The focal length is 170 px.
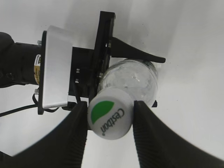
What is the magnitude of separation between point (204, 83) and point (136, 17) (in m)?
0.137

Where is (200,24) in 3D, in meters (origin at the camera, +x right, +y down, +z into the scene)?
(0.120, -0.072, 0.236)

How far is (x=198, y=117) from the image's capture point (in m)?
0.259

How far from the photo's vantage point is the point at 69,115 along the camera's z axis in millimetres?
96

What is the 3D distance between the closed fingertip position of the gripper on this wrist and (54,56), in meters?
0.075

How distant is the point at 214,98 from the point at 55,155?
0.814 ft

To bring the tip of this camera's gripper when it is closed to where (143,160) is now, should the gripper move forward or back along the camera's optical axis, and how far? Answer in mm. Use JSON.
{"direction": "back", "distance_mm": 27}

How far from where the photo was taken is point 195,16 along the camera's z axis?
237 millimetres

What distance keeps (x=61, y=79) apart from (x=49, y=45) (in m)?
0.033

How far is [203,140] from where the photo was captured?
262 millimetres

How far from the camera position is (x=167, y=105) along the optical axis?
273 millimetres

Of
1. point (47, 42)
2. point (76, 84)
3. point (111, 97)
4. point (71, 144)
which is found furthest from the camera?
point (76, 84)

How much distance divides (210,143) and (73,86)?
0.715 feet

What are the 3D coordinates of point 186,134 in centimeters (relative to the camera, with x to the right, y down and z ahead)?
(11.5, 8.9, 27.1)

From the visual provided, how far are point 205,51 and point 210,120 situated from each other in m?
0.101

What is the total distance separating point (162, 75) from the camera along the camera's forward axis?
26.6cm

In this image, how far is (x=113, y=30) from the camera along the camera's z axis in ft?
0.883

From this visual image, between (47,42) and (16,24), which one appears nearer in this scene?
(47,42)

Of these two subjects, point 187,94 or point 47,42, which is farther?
point 187,94

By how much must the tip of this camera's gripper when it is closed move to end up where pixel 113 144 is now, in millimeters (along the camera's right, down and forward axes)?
(3, 95, 191)

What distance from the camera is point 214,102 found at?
24.8 centimetres

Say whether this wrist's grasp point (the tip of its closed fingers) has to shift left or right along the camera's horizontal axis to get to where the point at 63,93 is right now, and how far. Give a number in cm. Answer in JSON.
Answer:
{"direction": "left", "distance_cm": 4.6}

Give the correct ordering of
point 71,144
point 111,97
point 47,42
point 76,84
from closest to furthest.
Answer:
point 71,144, point 111,97, point 47,42, point 76,84

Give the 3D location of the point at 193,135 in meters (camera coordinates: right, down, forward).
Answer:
(0.125, 0.090, 0.266)

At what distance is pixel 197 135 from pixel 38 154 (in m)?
0.261

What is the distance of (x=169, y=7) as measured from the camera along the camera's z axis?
0.796 ft

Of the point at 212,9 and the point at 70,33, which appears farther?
the point at 212,9
